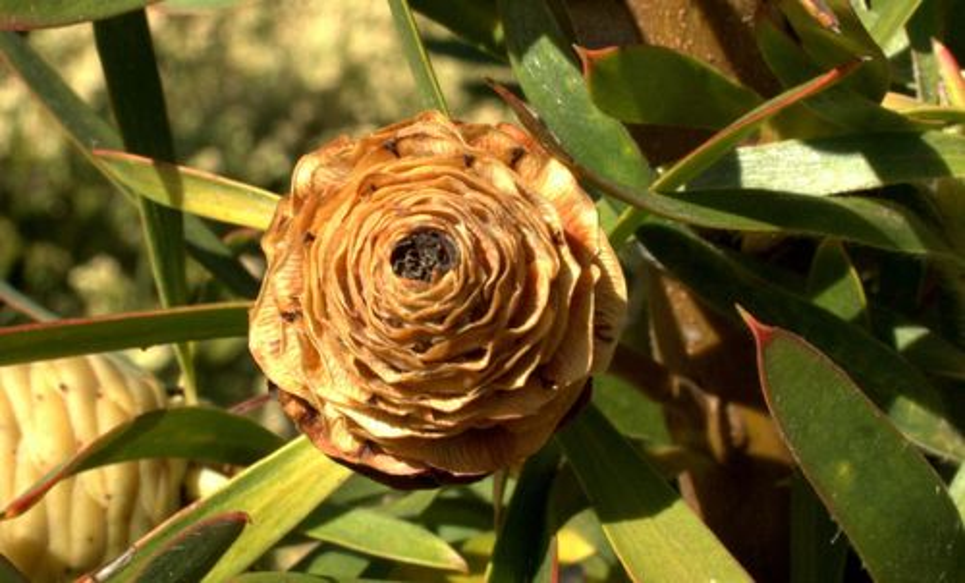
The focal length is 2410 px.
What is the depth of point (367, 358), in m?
0.250
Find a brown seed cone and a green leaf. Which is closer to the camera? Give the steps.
Brown seed cone: at (433, 298), depth: about 24.5 cm
Green leaf: at (149, 141), depth: about 31.7 cm
Comparison: 24.5 < 31.7
Closer to the camera: brown seed cone
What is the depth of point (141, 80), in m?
0.314
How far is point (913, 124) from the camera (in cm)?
27.3
